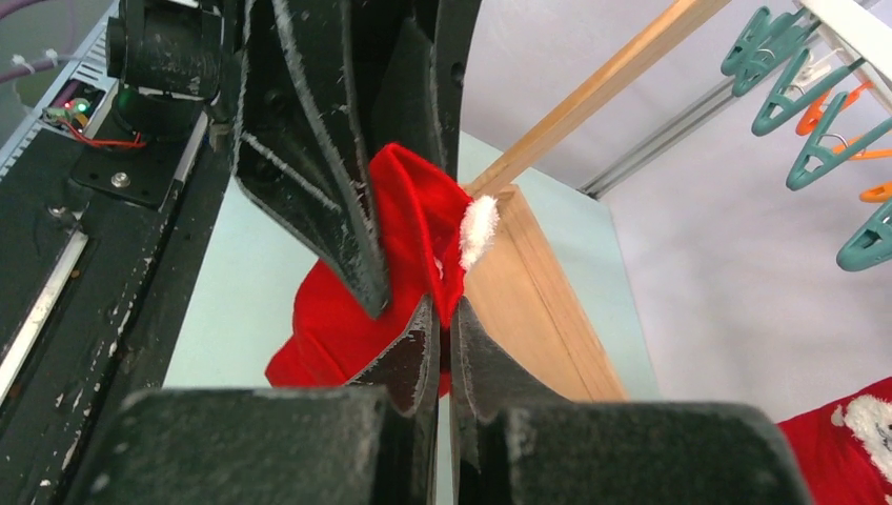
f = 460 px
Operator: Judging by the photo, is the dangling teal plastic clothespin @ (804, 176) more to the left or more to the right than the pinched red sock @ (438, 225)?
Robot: right
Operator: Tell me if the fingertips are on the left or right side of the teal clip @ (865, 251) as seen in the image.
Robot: left
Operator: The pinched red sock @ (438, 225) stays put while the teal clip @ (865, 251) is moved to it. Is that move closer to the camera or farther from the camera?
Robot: closer
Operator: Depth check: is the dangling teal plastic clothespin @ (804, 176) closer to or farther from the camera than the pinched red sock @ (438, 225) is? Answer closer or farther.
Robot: farther
